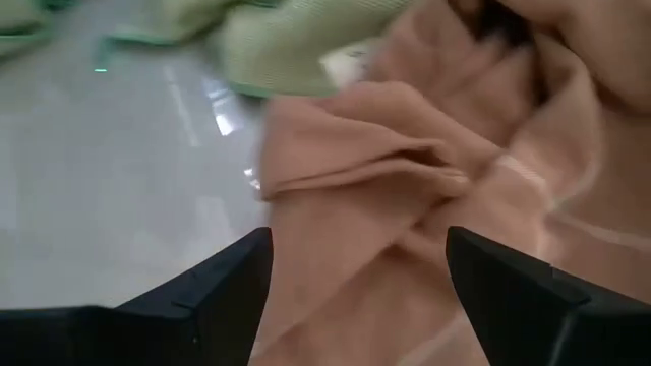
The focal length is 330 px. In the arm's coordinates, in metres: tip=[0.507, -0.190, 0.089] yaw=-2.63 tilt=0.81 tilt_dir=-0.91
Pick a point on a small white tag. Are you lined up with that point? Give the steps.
Small white tag: at (344, 61)
Where the gripper would land if lowered vertically: (368, 276)
Offset right in the image ~ -0.010 m
Offset up in the image ~ 0.149 m
Image right, in the arm's axes = (cos(yaw), sin(yaw)) = (cos(-2.63), sin(-2.63)) = (-0.872, -0.490)
Image up, in the arm's axes = (-sin(yaw), cos(yaw)) = (0.490, -0.872)
Move = offset right * image right + offset up * image up = -0.010 * (-0.872, -0.490) + 0.149 * (0.490, -0.872) = (0.082, -0.125) m
New position = tip + move = (0.507, -0.190) + (0.082, -0.125) = (0.589, -0.315) m
Distance to move = sqrt(0.082**2 + (-0.125)**2) = 0.149 m
Lined up (within 0.02 m)? 0.149 >= 0.02, so no
